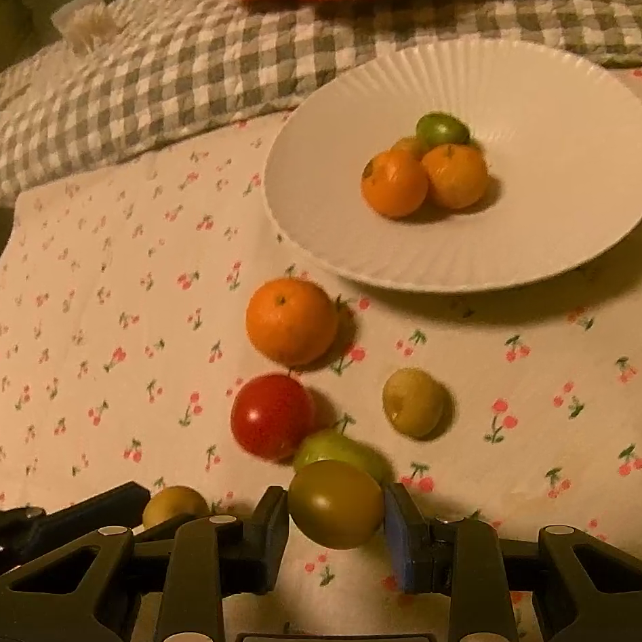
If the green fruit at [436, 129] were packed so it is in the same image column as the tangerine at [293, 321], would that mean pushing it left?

Yes.

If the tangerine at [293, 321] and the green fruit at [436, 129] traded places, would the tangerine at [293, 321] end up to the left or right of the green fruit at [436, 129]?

Right.

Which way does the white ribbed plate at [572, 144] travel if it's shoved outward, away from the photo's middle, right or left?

Right.

